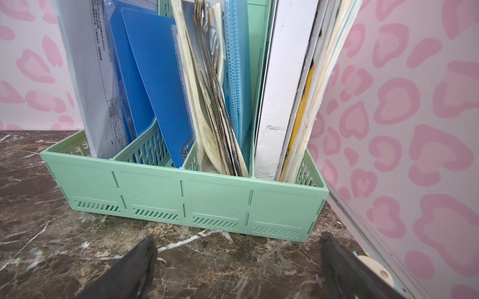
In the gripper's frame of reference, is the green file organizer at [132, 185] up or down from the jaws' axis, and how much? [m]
down by 0.04 m
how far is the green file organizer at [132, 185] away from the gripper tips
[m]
about 0.16 m
